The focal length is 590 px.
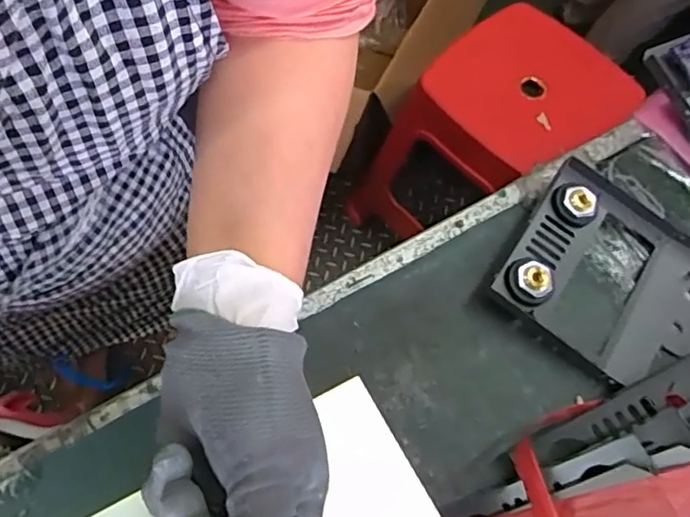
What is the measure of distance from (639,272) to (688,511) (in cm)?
21.8

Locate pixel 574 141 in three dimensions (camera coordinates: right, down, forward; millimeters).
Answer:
(346, -180, 934)

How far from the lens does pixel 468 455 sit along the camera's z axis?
1.504 feet

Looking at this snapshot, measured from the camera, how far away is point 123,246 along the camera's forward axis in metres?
0.411

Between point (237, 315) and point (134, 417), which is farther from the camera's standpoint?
point (134, 417)

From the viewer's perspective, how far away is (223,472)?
9.48 inches

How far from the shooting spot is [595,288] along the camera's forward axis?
51.2 centimetres

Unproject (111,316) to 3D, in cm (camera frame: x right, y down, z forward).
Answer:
(-24.4, 6.1, 59.6)

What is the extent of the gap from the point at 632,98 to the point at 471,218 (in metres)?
0.603

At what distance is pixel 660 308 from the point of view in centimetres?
51.3

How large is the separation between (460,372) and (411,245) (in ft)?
0.370

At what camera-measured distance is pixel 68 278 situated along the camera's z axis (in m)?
0.395

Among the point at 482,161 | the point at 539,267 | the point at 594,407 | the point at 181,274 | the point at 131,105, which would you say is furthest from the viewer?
the point at 482,161

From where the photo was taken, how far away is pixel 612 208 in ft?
1.757

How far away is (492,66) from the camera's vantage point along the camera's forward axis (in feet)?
3.293

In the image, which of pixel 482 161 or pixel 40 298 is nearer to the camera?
pixel 40 298

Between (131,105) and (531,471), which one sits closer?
(131,105)

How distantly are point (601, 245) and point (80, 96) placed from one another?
451 mm

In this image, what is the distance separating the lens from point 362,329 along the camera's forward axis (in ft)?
1.571

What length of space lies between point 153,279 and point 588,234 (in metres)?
0.392

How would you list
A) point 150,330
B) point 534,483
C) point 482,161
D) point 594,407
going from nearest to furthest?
point 534,483 → point 594,407 → point 150,330 → point 482,161

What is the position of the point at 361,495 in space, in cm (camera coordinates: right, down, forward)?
(0.9, 13.8, 35.4)

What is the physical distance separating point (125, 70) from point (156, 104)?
0.029m
